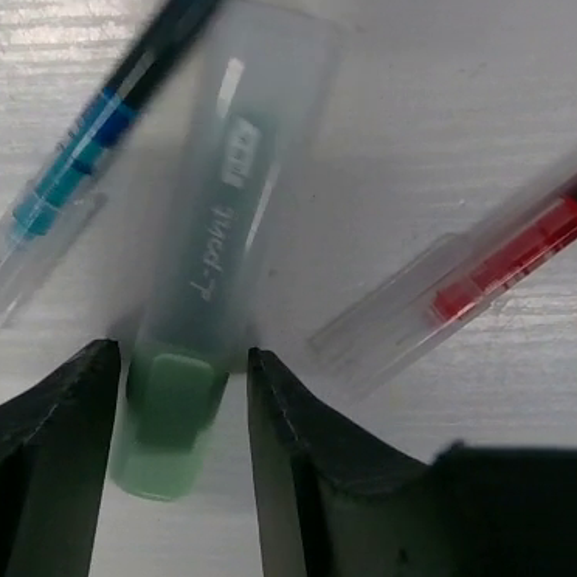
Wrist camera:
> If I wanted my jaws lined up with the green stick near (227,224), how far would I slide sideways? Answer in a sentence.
Laterally, the green stick near (227,224) lies away from the gripper tips by 0.011 m to the right.
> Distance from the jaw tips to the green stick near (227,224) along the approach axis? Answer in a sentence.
Depth-wise, along the approach, the green stick near (227,224) lies in front of the fingers by 0.018 m.
